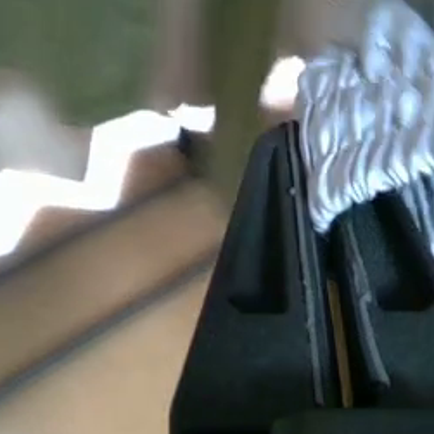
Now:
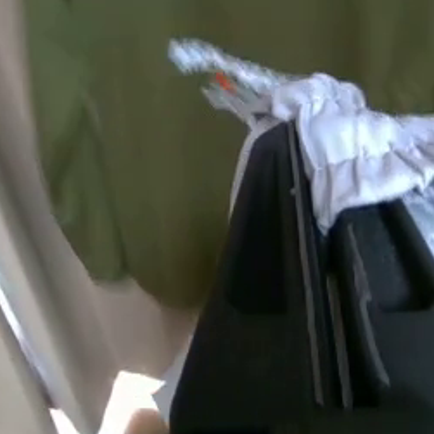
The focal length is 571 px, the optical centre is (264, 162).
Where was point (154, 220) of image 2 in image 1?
out of view
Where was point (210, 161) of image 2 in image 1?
out of view
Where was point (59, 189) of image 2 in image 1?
out of view
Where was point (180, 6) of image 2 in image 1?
out of view
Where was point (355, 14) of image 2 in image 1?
out of view
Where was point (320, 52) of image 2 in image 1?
out of view
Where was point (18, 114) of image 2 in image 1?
out of view
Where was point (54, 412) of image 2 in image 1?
out of view
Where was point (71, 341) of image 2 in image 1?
out of view
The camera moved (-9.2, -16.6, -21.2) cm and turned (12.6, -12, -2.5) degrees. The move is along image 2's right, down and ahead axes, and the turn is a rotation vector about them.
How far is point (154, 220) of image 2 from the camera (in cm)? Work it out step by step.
Match in image 1: out of view, so can't triangulate
Depth ≈ 70.8 cm
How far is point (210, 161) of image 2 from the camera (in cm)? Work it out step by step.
Match in image 1: out of view, so can't triangulate
Depth ≈ 63.3 cm
